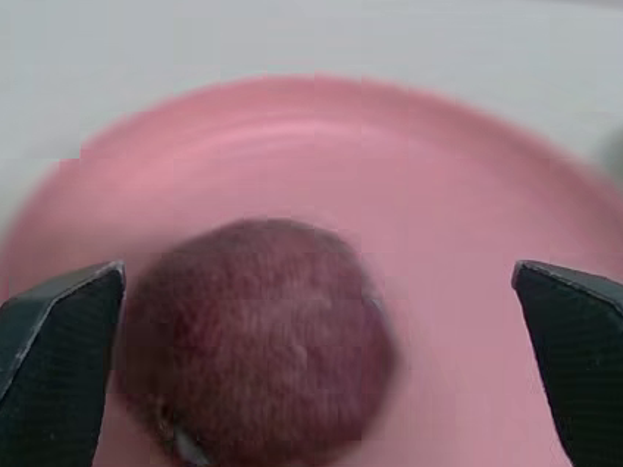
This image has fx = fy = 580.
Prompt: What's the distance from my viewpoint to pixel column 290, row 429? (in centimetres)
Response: Its depth is about 11.1 centimetres.

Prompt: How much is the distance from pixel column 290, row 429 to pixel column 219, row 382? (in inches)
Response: Close to 0.6 inches.

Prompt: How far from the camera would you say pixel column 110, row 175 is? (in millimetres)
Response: Estimated at 183 millimetres.

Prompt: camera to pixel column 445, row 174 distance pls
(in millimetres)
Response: It's roughly 209 millimetres from the lens.

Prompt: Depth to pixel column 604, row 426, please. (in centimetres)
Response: That's 8.0 centimetres.

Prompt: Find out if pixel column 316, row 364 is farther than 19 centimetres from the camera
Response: nope

